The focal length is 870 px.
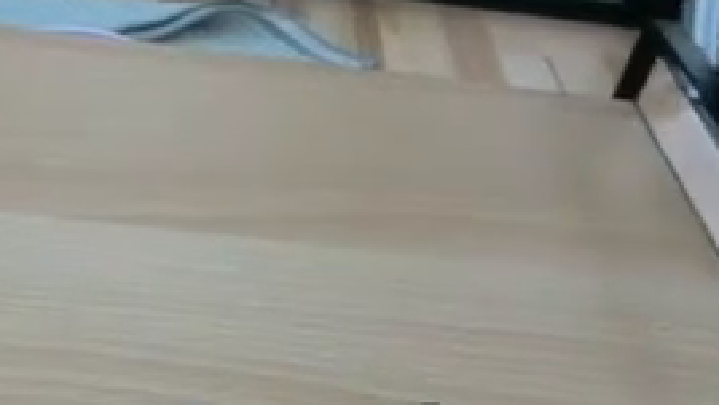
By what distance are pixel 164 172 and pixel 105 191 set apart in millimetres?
20

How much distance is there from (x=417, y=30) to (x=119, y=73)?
454 millimetres

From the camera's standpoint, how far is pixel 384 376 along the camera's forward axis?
212mm

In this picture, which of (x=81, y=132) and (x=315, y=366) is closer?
(x=315, y=366)

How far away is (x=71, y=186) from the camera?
24.4cm

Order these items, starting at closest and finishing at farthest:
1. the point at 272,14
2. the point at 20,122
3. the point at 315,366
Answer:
the point at 315,366
the point at 20,122
the point at 272,14

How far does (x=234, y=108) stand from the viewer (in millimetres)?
296

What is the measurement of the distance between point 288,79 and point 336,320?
0.403ft

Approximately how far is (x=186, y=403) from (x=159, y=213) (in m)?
0.07

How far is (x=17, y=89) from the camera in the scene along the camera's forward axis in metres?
0.28

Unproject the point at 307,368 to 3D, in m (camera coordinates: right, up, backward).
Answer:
(-0.013, -0.040, -0.208)

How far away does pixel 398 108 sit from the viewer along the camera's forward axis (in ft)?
1.04

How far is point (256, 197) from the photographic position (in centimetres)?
25.8

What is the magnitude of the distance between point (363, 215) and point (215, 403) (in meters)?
0.09

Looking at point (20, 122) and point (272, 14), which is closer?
point (20, 122)

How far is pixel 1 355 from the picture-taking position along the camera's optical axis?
7.50 inches

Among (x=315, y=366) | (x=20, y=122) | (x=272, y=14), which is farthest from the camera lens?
(x=272, y=14)

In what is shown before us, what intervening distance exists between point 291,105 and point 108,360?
0.434ft

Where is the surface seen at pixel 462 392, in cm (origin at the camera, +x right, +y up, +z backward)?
(2.4, -4.7, -21.4)

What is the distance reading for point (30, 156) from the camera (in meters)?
0.25

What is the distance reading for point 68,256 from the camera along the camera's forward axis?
221mm

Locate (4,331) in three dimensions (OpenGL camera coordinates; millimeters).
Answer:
(-85, -30, -196)
